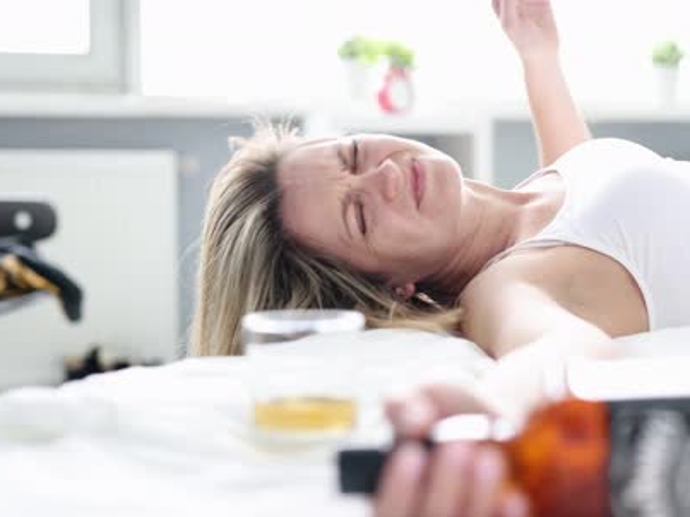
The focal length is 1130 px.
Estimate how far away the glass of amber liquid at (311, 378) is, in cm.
73.9
